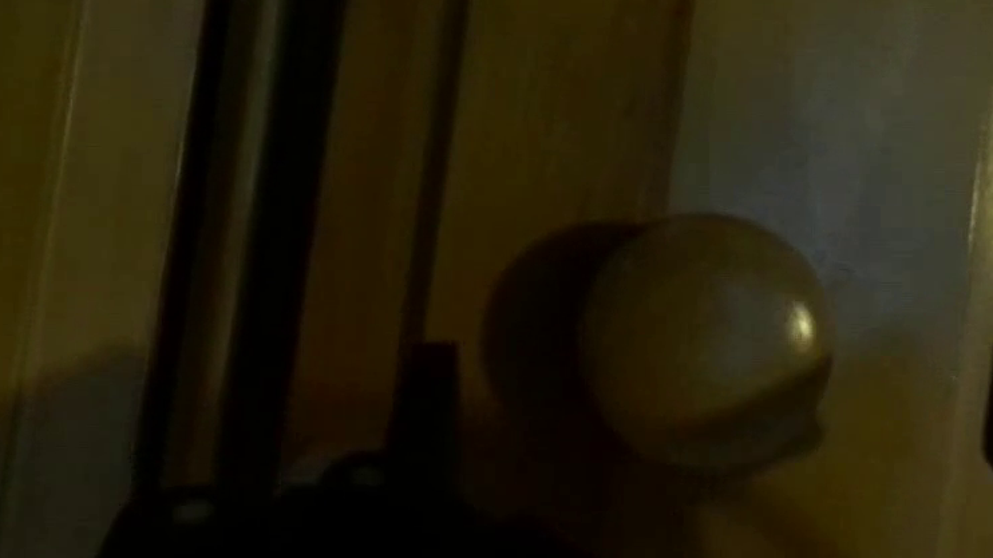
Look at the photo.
> narrower than 3 cm, the round wooden knob near (707, 327)?
[A] Yes
[B] No
B
